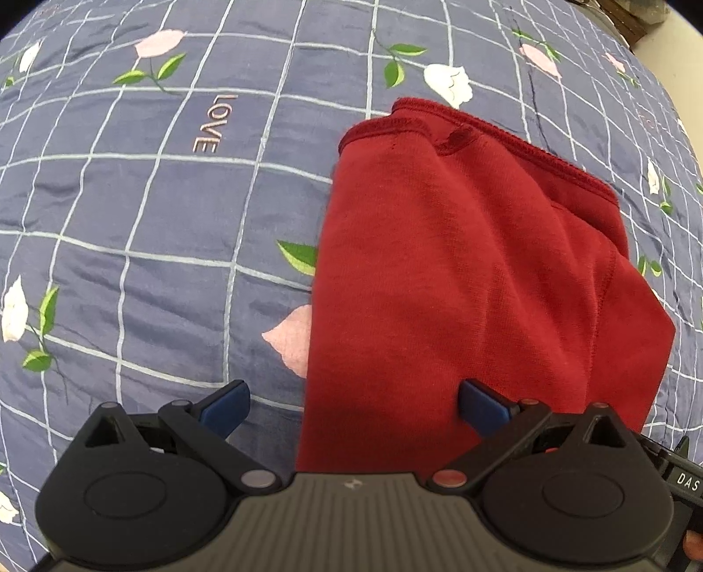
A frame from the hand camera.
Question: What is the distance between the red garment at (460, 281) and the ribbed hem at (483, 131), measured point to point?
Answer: 3.8 in

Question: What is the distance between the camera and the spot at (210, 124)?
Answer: 6.9 in

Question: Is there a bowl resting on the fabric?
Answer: No, there is no bowl.

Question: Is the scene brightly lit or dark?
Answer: Brightly lit

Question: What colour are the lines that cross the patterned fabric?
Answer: The lines on the fabric are white.

